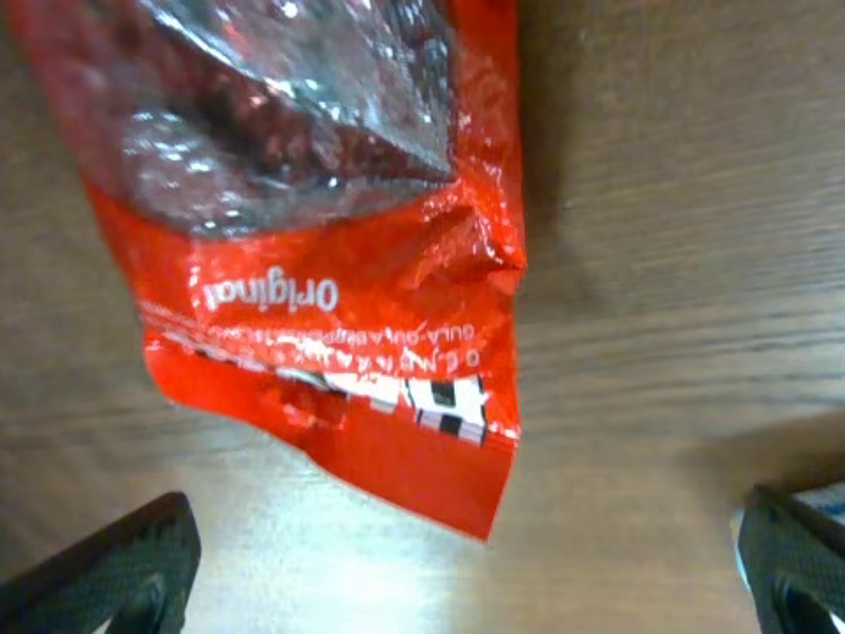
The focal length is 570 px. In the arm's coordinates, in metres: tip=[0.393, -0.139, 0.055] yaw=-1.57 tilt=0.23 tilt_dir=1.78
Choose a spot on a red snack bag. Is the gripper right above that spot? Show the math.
Red snack bag: at (289, 129)
Spot straight below the gripper: (505, 398)
Offset right in the image ≈ -0.042 m
Offset up in the image ≈ 0.054 m
Image right, in the arm's axes = (cos(yaw), sin(yaw)) = (cos(-1.57), sin(-1.57)) = (0.001, -1.000)
Image up, in the arm's axes = (-sin(yaw), cos(yaw)) = (1.000, 0.001)
Move = offset right × image right + offset up × image up = -0.042 × (0.001, -1.000) + 0.054 × (1.000, 0.001) = (0.054, 0.042) m
New position = tip + move = (0.393, -0.139) + (0.054, 0.042) = (0.447, -0.097) m
Length of the move = √(0.054² + 0.042²) = 0.068 m
Lined up (within 0.02 m)? 0.068 ≥ 0.02, so no
